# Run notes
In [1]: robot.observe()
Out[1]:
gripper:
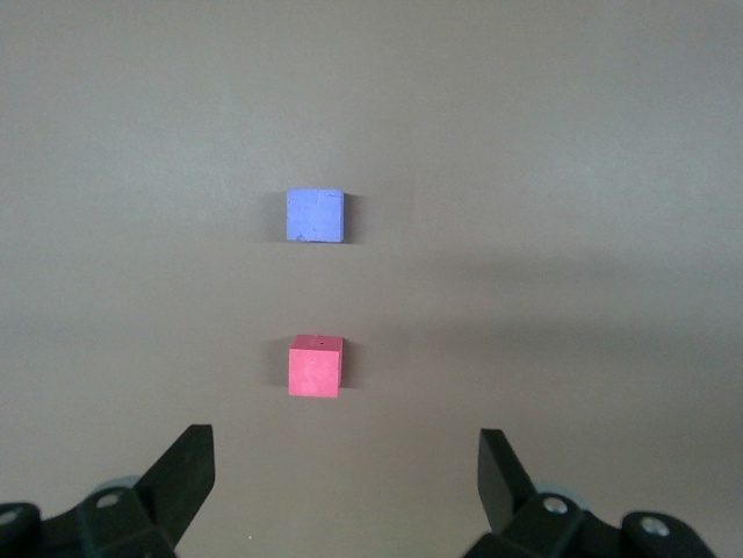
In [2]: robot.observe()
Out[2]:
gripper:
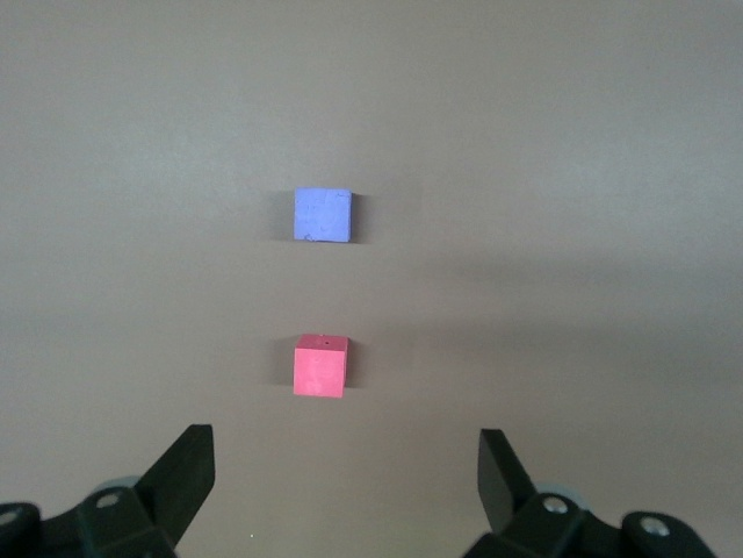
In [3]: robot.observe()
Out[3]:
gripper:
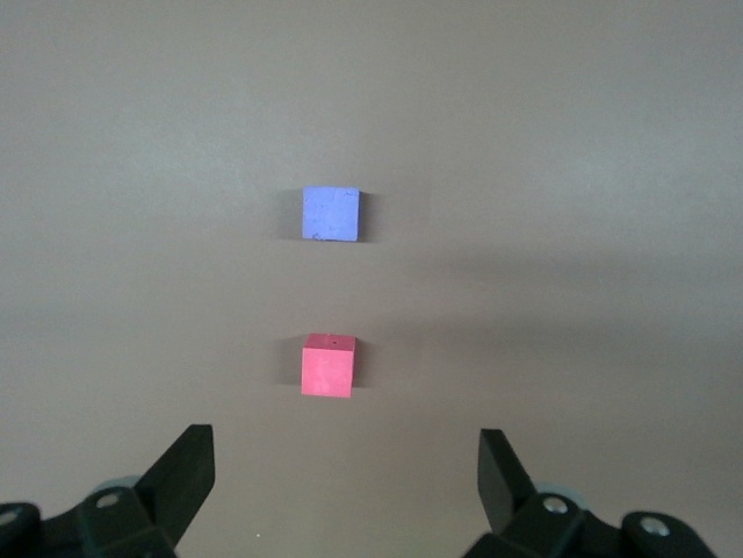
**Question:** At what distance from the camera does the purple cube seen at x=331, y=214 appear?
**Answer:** Estimated at 50.7 cm.

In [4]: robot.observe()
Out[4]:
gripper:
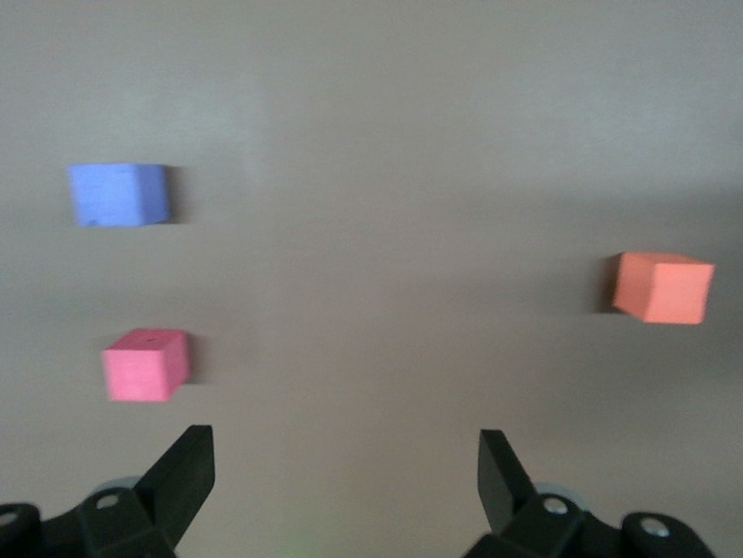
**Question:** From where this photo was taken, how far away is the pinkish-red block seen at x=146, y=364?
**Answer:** 46.8 cm from the camera.

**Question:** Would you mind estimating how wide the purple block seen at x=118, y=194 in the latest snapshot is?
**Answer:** 6.0 cm or so.

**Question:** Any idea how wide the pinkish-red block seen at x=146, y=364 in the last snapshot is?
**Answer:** It's about 9.1 cm across.

